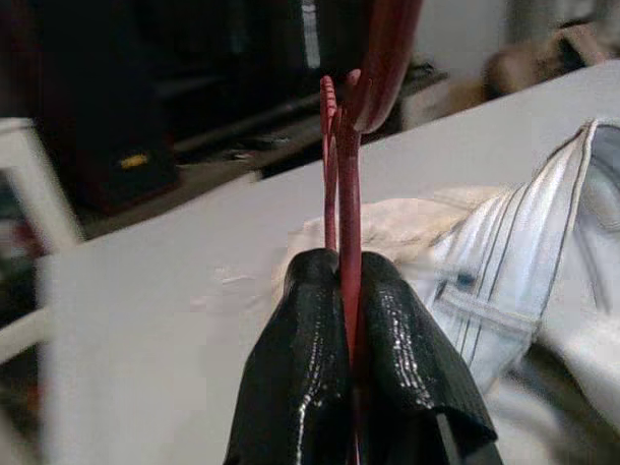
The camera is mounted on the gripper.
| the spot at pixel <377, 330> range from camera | 0.066 m. |
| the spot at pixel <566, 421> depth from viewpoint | 0.181 m. |
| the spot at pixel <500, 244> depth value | 0.204 m. |
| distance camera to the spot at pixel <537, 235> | 0.201 m. |
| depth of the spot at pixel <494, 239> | 0.207 m. |
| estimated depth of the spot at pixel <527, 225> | 0.205 m. |
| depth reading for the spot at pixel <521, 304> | 0.192 m. |
